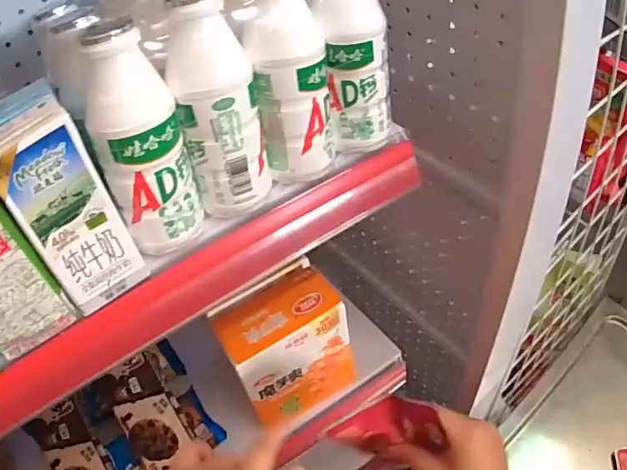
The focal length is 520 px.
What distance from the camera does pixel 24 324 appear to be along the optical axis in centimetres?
25.9

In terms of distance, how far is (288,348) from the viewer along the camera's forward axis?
0.480 m

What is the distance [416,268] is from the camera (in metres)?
0.695

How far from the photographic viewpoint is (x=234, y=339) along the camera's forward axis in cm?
47.0

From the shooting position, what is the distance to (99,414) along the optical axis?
1.851 feet

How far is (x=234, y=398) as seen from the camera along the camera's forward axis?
0.582 m

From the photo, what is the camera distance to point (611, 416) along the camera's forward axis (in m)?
0.681

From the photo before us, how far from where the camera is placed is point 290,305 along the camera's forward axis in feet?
1.617
